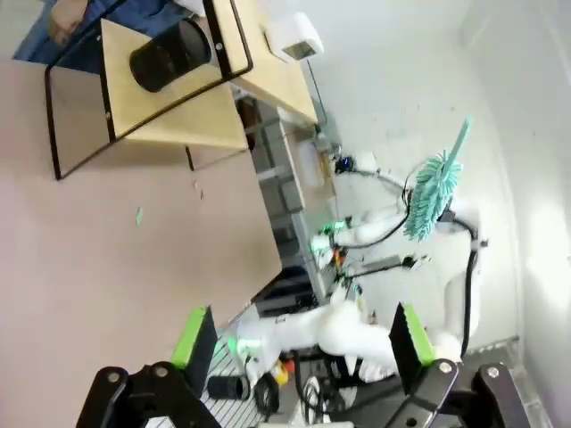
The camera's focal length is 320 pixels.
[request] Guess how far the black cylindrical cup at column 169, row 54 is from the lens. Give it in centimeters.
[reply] 39.9 centimetres
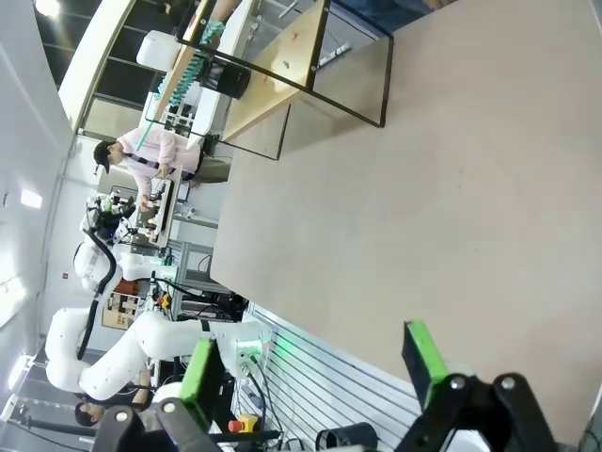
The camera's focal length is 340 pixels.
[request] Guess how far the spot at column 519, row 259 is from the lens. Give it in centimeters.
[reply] 31.3 centimetres
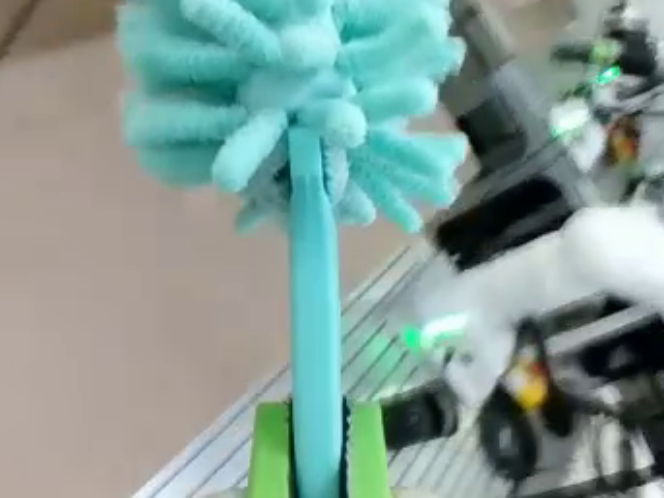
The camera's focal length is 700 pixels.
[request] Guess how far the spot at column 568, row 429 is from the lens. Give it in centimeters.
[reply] 125.3 centimetres
